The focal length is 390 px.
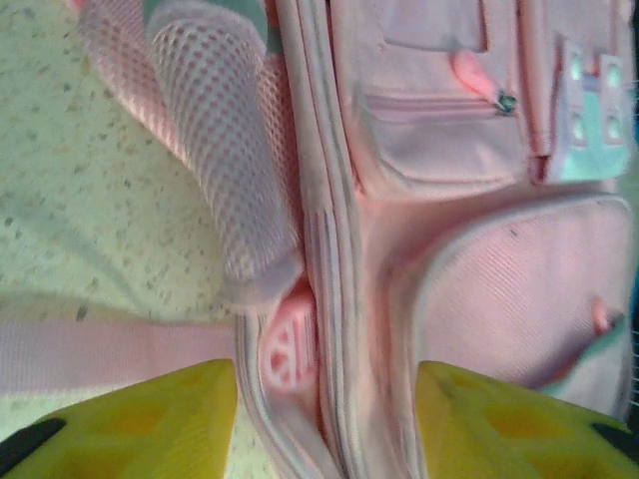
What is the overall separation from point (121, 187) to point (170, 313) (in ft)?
0.190

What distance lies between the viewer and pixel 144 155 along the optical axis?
157mm

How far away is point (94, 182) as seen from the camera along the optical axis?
0.147 m

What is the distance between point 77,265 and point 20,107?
0.058 meters

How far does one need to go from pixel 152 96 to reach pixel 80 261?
0.224ft

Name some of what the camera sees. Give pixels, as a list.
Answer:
- mesh strap (220,150)

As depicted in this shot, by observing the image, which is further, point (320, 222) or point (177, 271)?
point (177, 271)

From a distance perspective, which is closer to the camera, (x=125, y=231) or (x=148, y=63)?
(x=148, y=63)

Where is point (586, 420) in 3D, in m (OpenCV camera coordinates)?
(0.044, 0.030, 0.063)

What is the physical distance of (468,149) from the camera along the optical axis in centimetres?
18.5

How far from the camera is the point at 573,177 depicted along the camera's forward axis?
255 millimetres

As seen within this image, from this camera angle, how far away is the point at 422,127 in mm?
172

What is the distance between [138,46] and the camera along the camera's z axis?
129 millimetres

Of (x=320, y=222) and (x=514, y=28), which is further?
(x=514, y=28)

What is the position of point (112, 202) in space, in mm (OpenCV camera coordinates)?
(-81, -14, 152)

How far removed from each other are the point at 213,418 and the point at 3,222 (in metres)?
0.111

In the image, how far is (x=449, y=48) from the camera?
7.25 inches

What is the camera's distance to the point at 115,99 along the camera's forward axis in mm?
148
